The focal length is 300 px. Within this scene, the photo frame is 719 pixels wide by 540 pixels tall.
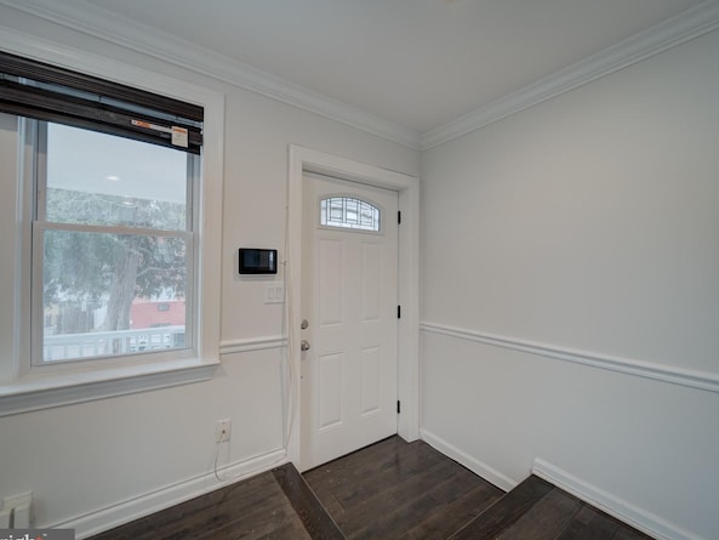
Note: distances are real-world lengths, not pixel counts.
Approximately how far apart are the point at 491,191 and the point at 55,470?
280 cm

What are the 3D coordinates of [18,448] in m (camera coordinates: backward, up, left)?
(-1.33, -0.76, 1.45)

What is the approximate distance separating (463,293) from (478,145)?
1.10 meters

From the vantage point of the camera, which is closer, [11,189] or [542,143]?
[11,189]

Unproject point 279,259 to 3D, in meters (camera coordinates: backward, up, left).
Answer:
(-1.93, 0.07, 0.50)

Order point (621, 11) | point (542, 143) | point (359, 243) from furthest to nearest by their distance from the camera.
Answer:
point (359, 243), point (542, 143), point (621, 11)

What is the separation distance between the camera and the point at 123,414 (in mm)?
1516

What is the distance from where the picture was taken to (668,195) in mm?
1347

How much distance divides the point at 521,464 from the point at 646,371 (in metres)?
0.95

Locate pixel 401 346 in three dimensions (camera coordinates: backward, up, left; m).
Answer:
(-2.60, -0.66, -0.38)

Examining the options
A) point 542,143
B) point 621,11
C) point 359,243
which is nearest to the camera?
point 621,11

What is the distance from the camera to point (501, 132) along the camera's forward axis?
2.03 m

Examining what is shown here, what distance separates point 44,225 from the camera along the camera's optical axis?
1.40 m

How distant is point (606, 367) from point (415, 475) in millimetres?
1430

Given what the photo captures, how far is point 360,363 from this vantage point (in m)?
2.42

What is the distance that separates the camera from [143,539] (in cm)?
142

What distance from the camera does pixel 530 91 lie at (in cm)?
182

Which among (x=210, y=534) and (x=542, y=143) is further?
(x=542, y=143)

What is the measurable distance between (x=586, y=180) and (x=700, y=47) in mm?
646

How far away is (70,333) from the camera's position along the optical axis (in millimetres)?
1475

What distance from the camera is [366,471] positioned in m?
2.16

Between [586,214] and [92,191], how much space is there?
256 cm
